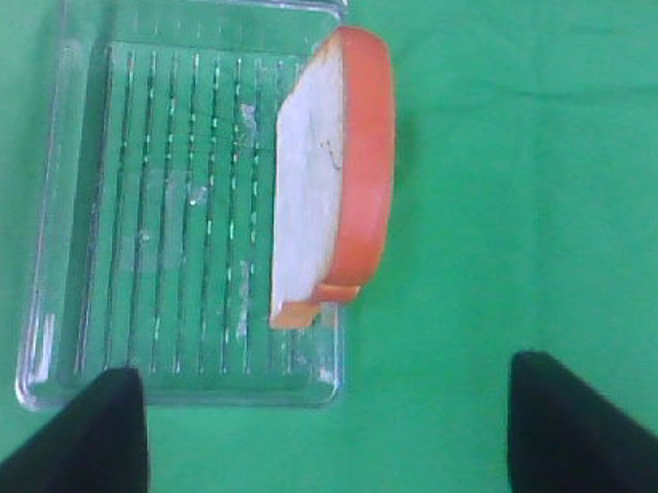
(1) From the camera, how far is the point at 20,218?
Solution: approx. 15.1 in
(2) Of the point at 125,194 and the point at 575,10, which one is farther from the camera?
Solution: the point at 575,10
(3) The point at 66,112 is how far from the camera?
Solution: approx. 15.2 in
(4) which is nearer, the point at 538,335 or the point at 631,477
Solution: the point at 631,477
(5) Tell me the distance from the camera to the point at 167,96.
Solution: approx. 16.1 in
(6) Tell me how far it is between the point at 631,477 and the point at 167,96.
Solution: approx. 14.1 in
